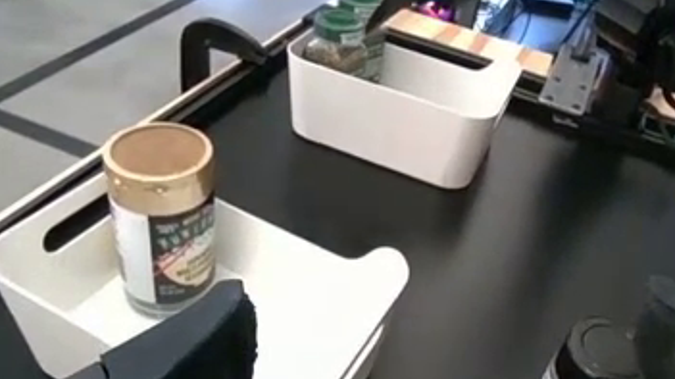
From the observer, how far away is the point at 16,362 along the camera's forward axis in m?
0.378

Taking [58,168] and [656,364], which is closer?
[656,364]

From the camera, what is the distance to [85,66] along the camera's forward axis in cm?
238.8

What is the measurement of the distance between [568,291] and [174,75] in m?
2.135

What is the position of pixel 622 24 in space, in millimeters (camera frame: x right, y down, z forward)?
(277, -161, 587)

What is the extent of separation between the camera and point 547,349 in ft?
1.392

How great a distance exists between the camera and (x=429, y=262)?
0.482m

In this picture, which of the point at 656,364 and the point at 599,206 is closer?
the point at 656,364

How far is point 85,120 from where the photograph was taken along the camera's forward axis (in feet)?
6.874

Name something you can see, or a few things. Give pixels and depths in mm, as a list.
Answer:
- tan-topped jar (160, 218): 351 mm

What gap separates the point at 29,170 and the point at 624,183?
1.724m

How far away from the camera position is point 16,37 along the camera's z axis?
98.84 inches

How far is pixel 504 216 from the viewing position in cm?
53.8

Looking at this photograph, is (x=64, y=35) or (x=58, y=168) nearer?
(x=58, y=168)

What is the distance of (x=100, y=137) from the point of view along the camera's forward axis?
202.1 cm

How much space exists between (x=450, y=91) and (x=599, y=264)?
224mm

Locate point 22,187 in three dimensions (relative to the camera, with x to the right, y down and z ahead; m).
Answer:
(-0.874, -0.004, 1.800)

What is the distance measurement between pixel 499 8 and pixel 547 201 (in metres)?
2.334
